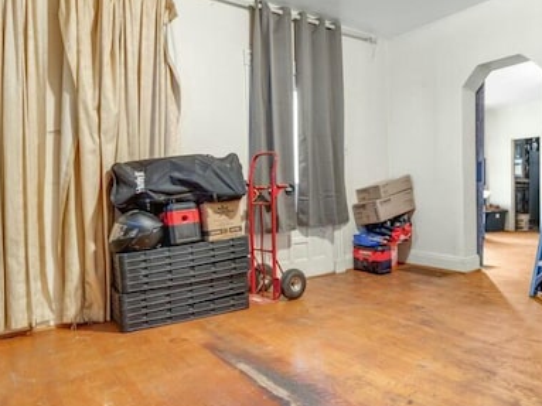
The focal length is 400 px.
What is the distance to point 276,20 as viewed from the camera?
412 cm

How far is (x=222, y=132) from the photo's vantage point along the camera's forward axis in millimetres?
3879

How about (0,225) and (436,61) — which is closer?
(0,225)

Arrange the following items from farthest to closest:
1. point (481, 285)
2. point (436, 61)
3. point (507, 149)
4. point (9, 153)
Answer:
point (507, 149) > point (436, 61) > point (481, 285) > point (9, 153)

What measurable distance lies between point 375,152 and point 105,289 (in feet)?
10.9

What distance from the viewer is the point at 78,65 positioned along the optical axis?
3095 millimetres

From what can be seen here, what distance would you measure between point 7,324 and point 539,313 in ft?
12.2

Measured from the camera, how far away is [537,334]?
233 cm

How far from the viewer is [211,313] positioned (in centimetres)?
318

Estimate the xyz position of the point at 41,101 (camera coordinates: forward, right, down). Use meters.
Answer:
(3.10, -1.56, -0.71)

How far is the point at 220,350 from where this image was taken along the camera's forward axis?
97.8 inches

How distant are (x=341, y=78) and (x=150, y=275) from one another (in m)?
2.93

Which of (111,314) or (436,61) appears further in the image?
(436,61)

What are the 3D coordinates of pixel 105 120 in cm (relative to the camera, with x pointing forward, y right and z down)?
(316, -117, -59)

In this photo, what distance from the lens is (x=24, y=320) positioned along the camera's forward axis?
3.00 metres

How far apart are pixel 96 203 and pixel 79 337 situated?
93cm

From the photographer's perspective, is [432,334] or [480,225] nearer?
[432,334]

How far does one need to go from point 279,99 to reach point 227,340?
2.40 m

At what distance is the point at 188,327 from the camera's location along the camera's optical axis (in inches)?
116

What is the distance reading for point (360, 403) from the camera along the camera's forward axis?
1.73 m

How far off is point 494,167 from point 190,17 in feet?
24.7

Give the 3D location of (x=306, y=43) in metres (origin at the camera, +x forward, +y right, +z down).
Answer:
(4.21, 0.40, -1.66)

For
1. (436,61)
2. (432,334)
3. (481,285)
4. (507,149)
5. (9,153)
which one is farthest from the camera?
(507,149)
